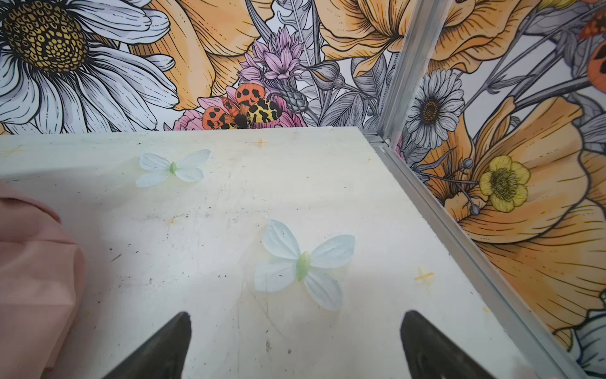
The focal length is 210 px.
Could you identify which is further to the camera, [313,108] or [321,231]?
[313,108]

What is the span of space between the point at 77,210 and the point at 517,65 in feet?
1.768

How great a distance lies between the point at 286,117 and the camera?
43.6cm

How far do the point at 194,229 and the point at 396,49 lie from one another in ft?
1.417

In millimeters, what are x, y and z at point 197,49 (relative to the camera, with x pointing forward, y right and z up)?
(342, -166, 205)

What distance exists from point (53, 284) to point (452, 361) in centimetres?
22.4

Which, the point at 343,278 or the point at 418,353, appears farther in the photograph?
the point at 343,278

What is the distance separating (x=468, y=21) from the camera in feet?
1.033

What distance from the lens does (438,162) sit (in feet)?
1.233

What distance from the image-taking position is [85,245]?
0.706 feet

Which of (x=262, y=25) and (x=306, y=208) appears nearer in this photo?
(x=306, y=208)

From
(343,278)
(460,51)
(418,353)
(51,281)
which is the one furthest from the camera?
(460,51)

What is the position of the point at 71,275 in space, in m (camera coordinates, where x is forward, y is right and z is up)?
(0.148, -0.168, -0.058)

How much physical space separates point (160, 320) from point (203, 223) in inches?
3.86

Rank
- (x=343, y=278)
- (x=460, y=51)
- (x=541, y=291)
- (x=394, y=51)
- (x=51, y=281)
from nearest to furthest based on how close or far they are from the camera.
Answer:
(x=51, y=281) < (x=343, y=278) < (x=541, y=291) < (x=460, y=51) < (x=394, y=51)

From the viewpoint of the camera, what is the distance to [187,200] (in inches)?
10.63

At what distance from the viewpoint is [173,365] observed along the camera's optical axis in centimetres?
7.6

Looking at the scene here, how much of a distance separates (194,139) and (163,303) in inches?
10.44

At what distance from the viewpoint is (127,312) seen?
17.3cm

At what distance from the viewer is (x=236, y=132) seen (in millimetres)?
397

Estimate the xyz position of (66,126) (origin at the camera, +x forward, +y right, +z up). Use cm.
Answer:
(37.1, -41.6, 10.4)

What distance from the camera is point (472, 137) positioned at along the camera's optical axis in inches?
12.42

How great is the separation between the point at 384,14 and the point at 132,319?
49.5cm
